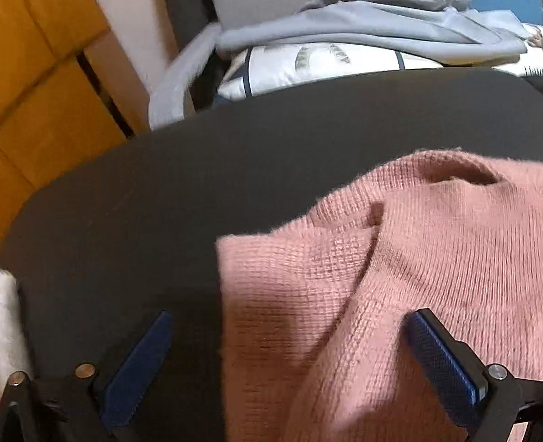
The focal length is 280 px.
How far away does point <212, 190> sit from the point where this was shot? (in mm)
221
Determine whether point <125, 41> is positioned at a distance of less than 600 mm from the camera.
No
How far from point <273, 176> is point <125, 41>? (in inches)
49.4
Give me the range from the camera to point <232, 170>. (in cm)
22.8
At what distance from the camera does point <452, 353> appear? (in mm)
67
